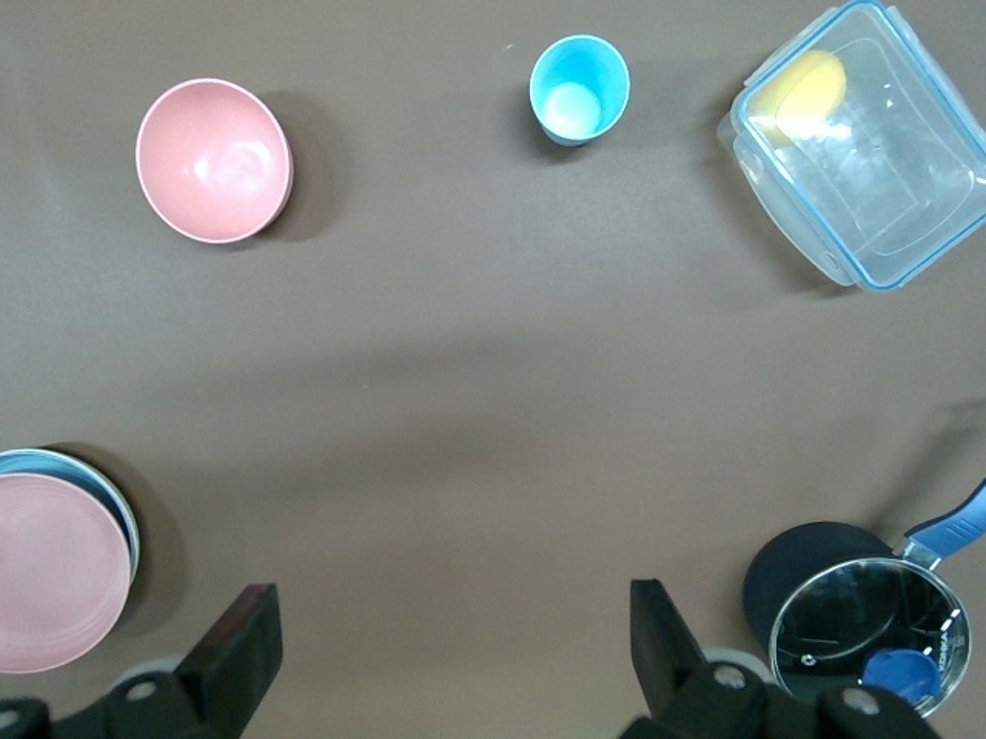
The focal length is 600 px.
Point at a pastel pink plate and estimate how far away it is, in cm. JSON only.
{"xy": [213, 153], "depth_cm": 54.0}
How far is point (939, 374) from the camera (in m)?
0.56
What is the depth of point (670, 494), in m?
0.59
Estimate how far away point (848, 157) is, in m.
0.47
